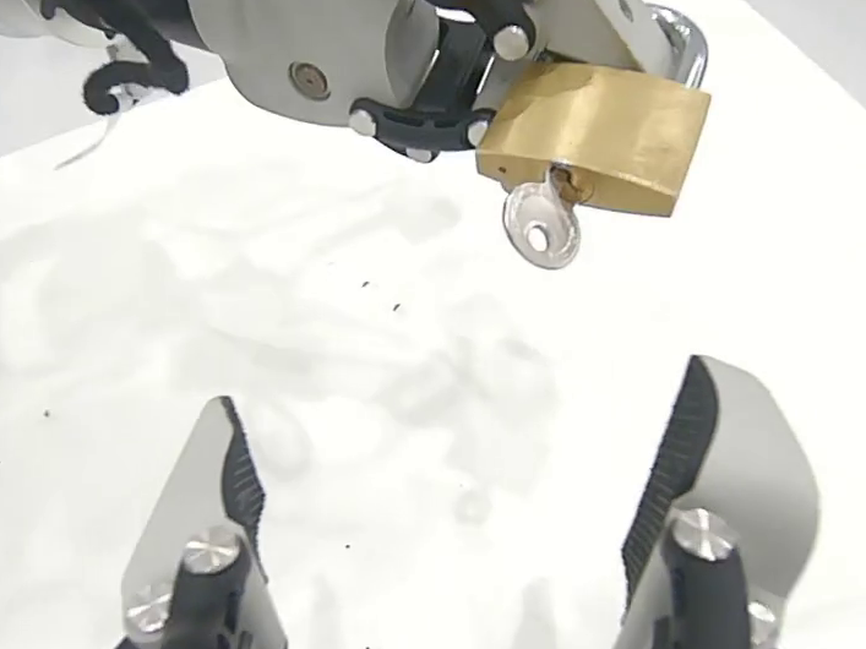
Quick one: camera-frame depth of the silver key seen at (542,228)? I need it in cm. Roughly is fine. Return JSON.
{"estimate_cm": 13}
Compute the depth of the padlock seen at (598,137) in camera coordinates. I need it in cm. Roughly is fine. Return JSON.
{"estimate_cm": 13}
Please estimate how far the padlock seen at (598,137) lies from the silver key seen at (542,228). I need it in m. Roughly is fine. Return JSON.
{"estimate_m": 0.02}
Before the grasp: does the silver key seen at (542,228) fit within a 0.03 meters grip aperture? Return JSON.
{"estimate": true}
